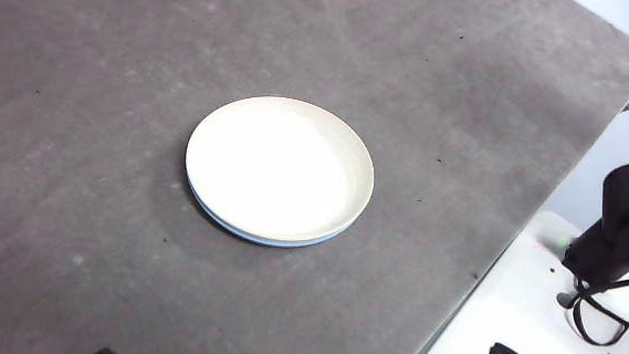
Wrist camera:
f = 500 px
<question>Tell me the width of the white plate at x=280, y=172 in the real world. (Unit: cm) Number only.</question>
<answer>20.6</answer>
